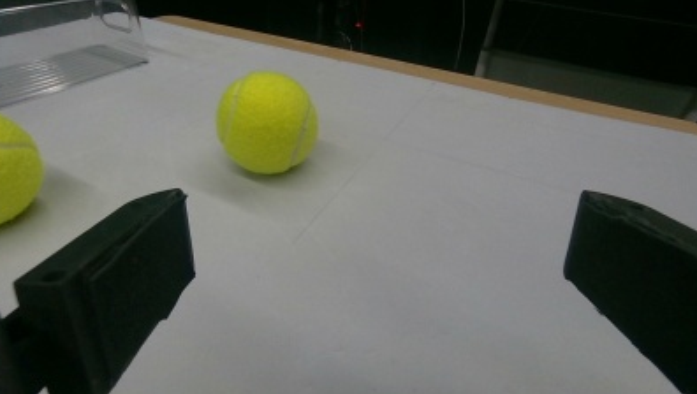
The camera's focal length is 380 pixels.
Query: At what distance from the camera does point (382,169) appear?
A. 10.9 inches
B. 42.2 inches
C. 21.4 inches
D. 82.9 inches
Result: A.
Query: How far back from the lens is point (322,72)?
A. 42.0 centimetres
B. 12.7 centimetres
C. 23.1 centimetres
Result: A.
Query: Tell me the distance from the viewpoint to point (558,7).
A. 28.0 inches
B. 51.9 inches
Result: B.
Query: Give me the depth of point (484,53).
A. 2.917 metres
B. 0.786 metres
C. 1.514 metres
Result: C.
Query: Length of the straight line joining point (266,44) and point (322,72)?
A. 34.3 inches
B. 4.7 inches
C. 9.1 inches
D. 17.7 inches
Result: B.
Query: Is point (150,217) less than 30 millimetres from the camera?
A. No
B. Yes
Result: A.
